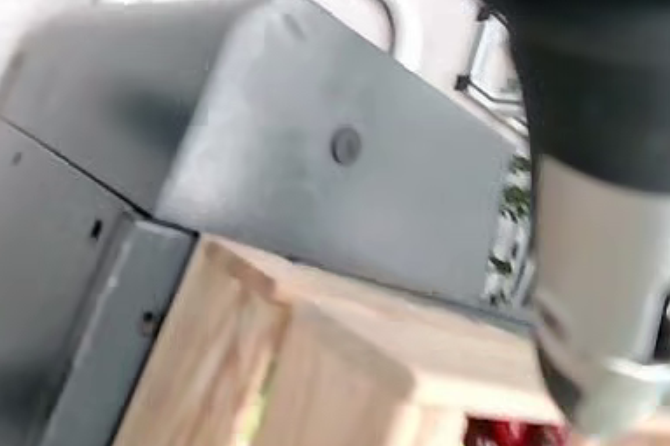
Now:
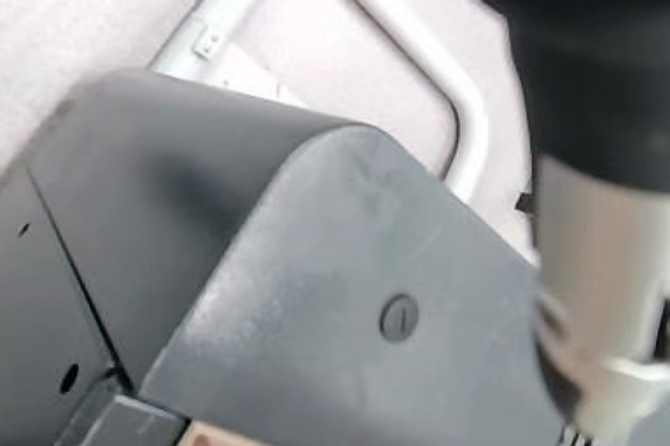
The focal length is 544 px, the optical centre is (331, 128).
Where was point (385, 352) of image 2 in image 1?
[338, 173]
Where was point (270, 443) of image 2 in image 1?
[260, 247]
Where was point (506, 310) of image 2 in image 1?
[436, 138]
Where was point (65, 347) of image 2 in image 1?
[84, 214]
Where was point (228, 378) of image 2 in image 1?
[219, 201]
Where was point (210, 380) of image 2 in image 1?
[206, 202]
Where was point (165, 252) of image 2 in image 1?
[149, 123]
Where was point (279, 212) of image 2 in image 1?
[234, 70]
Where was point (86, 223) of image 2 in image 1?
[73, 131]
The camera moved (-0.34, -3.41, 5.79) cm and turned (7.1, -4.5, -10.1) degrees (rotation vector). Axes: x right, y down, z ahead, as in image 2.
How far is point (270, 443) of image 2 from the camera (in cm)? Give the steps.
Match in image 1: (260, 247)
Lens distortion: small
With the camera's turn undone = (260, 247) rotated by (-7.1, 4.5, 10.1) degrees = (275, 307)
Parallax in y = 307 - 443 = -136 px
Pixels from centre = 307 - 128 = 179 px
Depth = (focal length · move down - pixels from centre · move ahead) / parallax = (544 · (-3.41) - 179 · 5.79) / (-136) = (-1855.04 - 1036.41) / (-136) = -2891.45 / (-136) = 21.3 cm
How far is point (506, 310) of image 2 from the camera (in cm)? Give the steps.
Match in image 1: (436, 138)
Lens distortion: small
With the camera's turn undone = (436, 138) rotated by (-7.1, 4.5, 10.1) degrees = (473, 229)
Parallax in y = 229 - 310 = -81 px
Pixels from centre = 229 - 128 = 101 px
Depth = (focal length · move down - pixels from centre · move ahead) / parallax = (544 · (-3.41) - 101 · 5.79) / (-81) = (-1855.04 - 584.79) / (-81) = -2439.83 / (-81) = 30.1 cm
